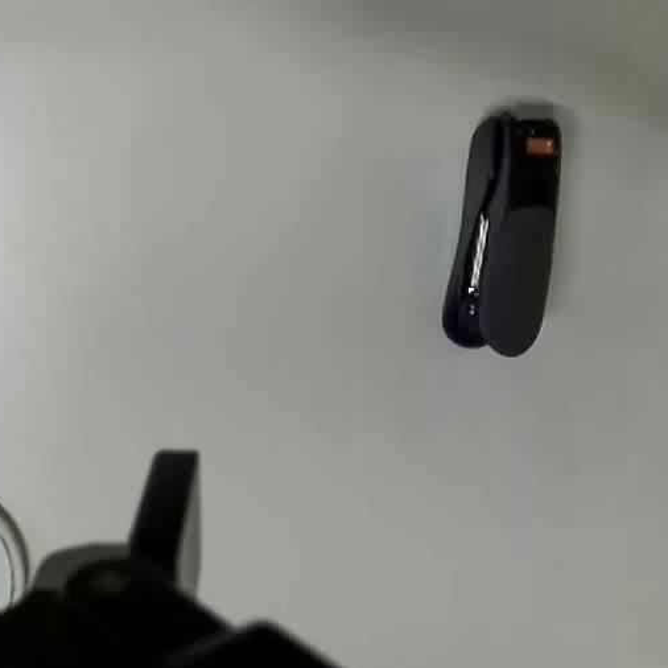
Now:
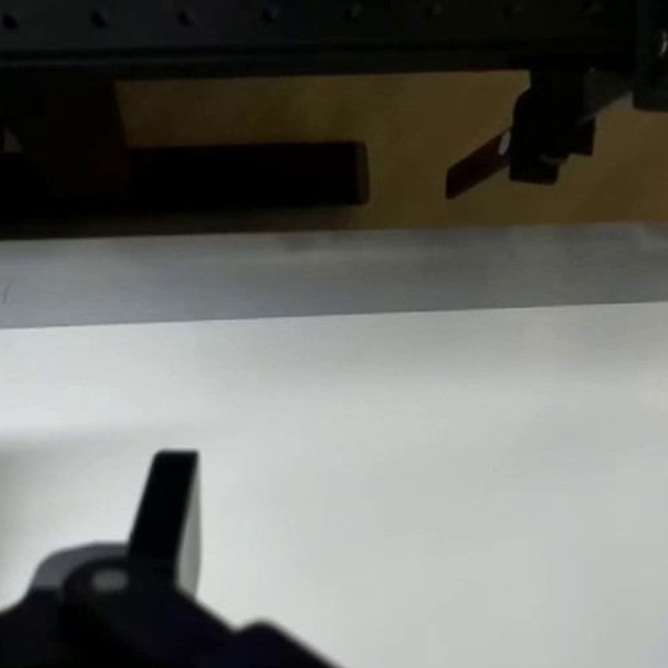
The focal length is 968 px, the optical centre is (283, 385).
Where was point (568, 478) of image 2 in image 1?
[369, 35]
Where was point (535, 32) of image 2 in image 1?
out of view
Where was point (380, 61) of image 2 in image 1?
out of view
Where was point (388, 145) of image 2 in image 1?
out of view
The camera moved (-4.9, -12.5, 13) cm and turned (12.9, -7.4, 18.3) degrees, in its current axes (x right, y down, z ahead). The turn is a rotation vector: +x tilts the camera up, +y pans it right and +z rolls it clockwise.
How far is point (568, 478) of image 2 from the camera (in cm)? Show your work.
In image 1: (369, 35)
Lens distortion: small
Without the rotation = (369, 35) rotated by (-12.9, 7.4, -18.3) degrees = (410, 232)
Parallax in y = 232 − 478 = -246 px
Pixels from centre = 232 − 385 = -153 px
Depth = (focal length × move down − pixels from centre × move ahead) / parallax = (968 × (-12.5) − (-153) × 13) / (-246) = (-12100 − (-1989)) / (-246) = -10111 / (-246) = 41.1 cm
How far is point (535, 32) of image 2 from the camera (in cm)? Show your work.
In image 1: out of view, so can't triangulate
Estimated depth ≈ 36.5 cm
